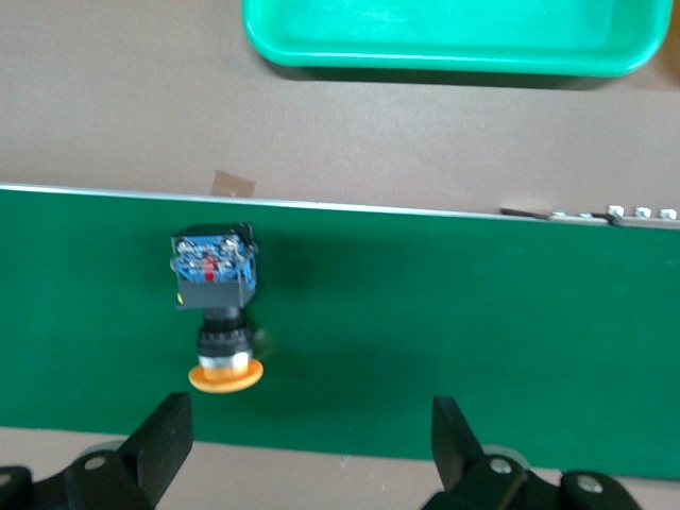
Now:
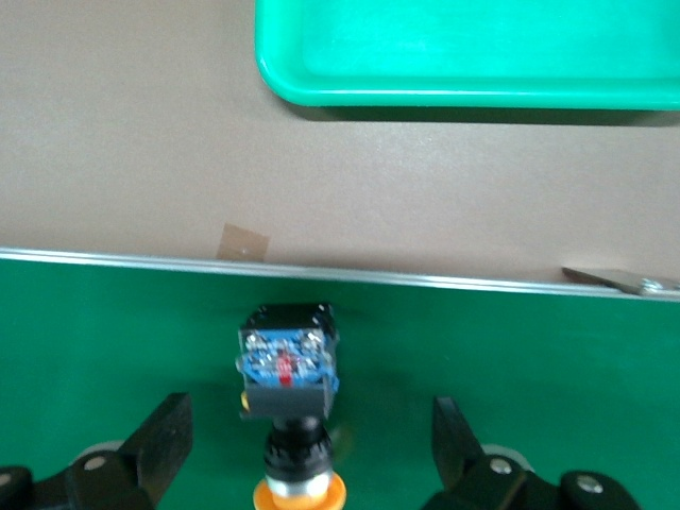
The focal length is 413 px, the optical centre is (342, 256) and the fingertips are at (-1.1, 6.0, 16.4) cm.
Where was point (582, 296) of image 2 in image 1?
[502, 220]
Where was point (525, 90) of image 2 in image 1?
[471, 56]
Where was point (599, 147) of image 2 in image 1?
[531, 107]
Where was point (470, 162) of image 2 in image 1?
[425, 118]
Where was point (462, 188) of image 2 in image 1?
[419, 140]
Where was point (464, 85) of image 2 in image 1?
[421, 50]
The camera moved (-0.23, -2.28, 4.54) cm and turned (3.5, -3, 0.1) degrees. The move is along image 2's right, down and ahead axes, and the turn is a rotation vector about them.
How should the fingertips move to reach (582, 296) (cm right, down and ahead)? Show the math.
Match in image 1: (502, 220)
Lens distortion: small
Without the rotation = (502, 220) rotated by (-3.5, 3, -0.1) degrees = (527, 245)
Parallax in x = 527 - 582 = -55 px
Pixels from centre = 527 - 342 = 185 px
Depth = (focal length * move right - pixels from centre * move ahead) / parallax = (413 * (-0.23) - 185 * 4.54) / (-55) = (-94.99 - 839.9) / (-55) = -934.89 / (-55) = 17.0 cm
Right of the camera = (x - centre x) * depth / focal length = (582 - 342) * 17.0 / 413 = 9.9 cm
Down from the camera = (y - centre y) * depth / focal length = (296 - 256) * 17.0 / 413 = 1.6 cm
Offset = (right, down, depth) - fingertips = (9.9, 1.6, 17.0) - (-1.1, 6.0, 16.4) = (11.0, -4.4, 0.6) cm
If I closed now, would that point be between the fingertips? no
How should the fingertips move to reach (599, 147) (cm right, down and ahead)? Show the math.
Match in image 1: (531, 107)
Lens distortion: small
Without the rotation = (531, 107) rotated by (-3.5, 3, -0.1) degrees = (553, 131)
Parallax in x = 553 - 599 = -46 px
Pixels from centre = 553 - 342 = 211 px
Depth = (focal length * move right - pixels from centre * move ahead) / parallax = (413 * (-0.23) - 211 * 4.54) / (-46) = (-94.99 - 957.94) / (-46) = -1052.93 / (-46) = 22.9 cm
Right of the camera ~ 14.5 cm
Down from the camera ~ -6.1 cm
Offset = (right, down, depth) - fingertips = (14.5, -6.1, 22.9) - (-1.1, 6.0, 16.4) = (15.6, -12.1, 6.5) cm
If I closed now, would that point be between the fingertips? no
